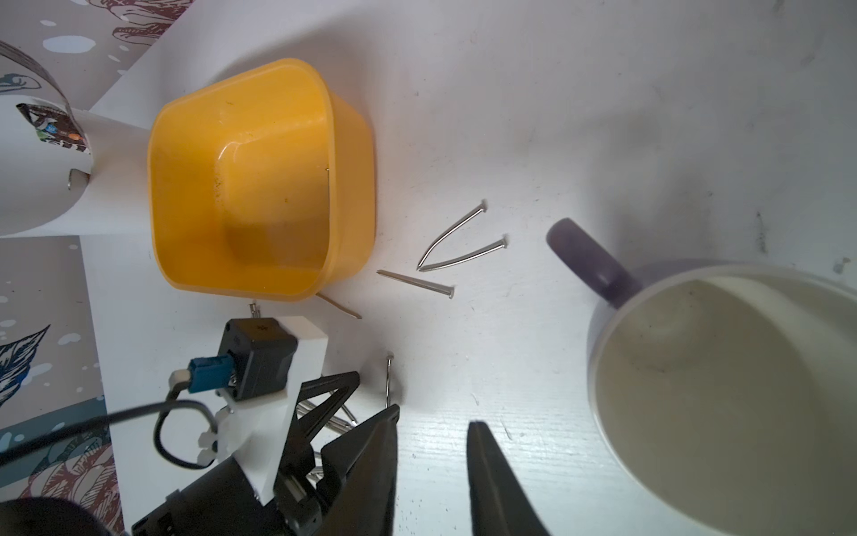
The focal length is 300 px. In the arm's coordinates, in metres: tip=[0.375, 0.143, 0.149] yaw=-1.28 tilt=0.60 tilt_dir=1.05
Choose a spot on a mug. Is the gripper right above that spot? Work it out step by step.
Mug: pixel (721, 371)
Where the gripper would land: (512, 331)
Error right in the image ≈ 0.112 m
Error up in the image ≈ -0.003 m
Image right, in the arm's axes = (cos(yaw), sin(yaw)) = (cos(-1.28), sin(-1.28)) = (0.287, -0.958)
Image up, in the arm's axes = (-sin(yaw), cos(yaw)) = (0.958, 0.287)
Move = error right * image right + error up * image up = 0.112 * (0.287, -0.958) + (-0.003) * (0.958, 0.287) = (0.029, -0.108) m
Goal = tip + move = (0.375, 0.143) + (0.029, -0.108) = (0.404, 0.035) m
Distance to move = sqrt(0.029^2 + (-0.108)^2) = 0.112 m
Lined up (within 0.02 m)? 0.112 >= 0.02, so no
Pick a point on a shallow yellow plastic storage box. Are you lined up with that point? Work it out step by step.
Shallow yellow plastic storage box: pixel (263, 166)
Where the gripper would land: (512, 331)
Error right in the image ≈ -0.261 m
Error up in the image ≈ 0.137 m
Image right, in the arm's axes = (cos(yaw), sin(yaw)) = (cos(-1.28), sin(-1.28)) = (0.287, -0.958)
Image up, in the arm's axes = (-sin(yaw), cos(yaw)) = (0.958, 0.287)
Move = error right * image right + error up * image up = -0.261 * (0.287, -0.958) + 0.137 * (0.958, 0.287) = (0.056, 0.289) m
Goal = tip + move = (0.375, 0.143) + (0.056, 0.289) = (0.431, 0.432) m
Distance to move = sqrt(0.056^2 + 0.289^2) = 0.294 m
Lined up (within 0.02 m)? 0.294 >= 0.02, so no
